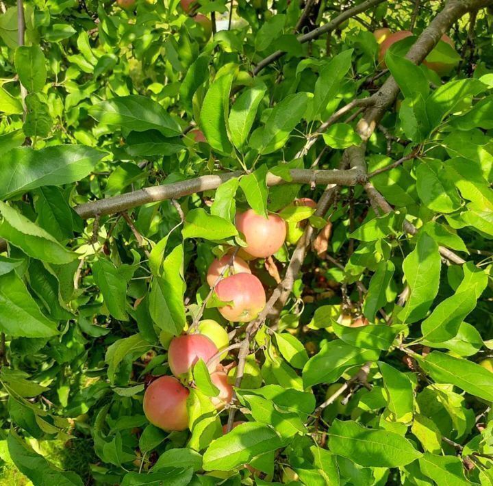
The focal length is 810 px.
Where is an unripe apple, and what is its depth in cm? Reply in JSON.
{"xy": [166, 404], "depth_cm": 100.3}
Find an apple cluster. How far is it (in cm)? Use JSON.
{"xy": [211, 331], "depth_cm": 105.2}
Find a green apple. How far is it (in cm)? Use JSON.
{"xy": [214, 334], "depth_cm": 105.2}
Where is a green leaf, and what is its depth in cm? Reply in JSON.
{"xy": [370, 445], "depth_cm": 77.8}
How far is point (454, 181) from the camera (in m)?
0.876
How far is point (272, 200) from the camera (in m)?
1.030
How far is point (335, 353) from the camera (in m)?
0.815
